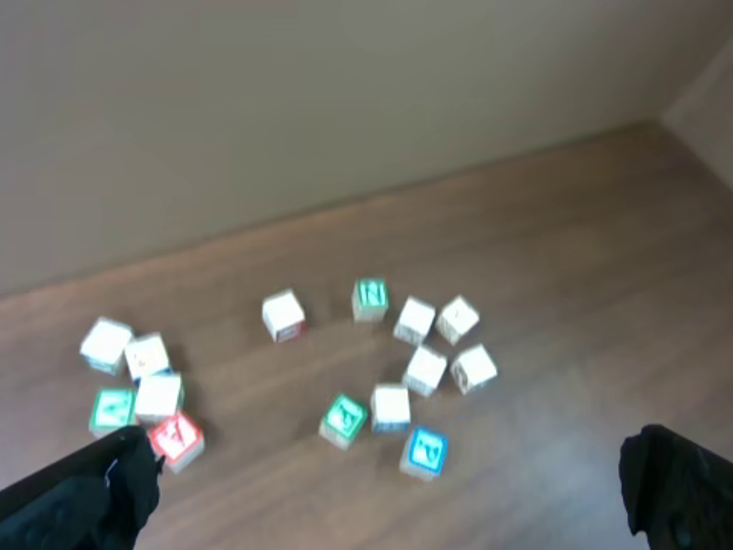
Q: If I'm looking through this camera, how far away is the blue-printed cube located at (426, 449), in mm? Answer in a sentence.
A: The scene depth at the blue-printed cube located at (426, 449) is 417 millimeters.
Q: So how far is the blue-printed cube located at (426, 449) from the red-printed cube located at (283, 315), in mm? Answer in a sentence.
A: The blue-printed cube located at (426, 449) and the red-printed cube located at (283, 315) are 175 millimeters apart.
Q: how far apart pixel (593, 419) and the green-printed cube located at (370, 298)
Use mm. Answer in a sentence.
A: Between pixel (593, 419) and the green-printed cube located at (370, 298), the distance is 259 millimeters.
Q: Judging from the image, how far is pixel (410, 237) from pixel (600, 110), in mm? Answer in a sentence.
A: The distance from pixel (410, 237) to pixel (600, 110) is 380 millimeters.
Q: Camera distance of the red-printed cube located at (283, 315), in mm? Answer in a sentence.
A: The z-distance from the camera to the red-printed cube located at (283, 315) is 464 millimeters.
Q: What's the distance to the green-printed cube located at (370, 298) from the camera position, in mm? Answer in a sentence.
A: The green-printed cube located at (370, 298) sits 492 millimeters from the camera.
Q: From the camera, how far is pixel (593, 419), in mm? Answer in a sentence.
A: Pixel (593, 419) has a depth from the camera of 491 millimeters.
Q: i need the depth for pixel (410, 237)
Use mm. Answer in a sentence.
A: Pixel (410, 237) lies at roughly 578 millimeters from the camera.
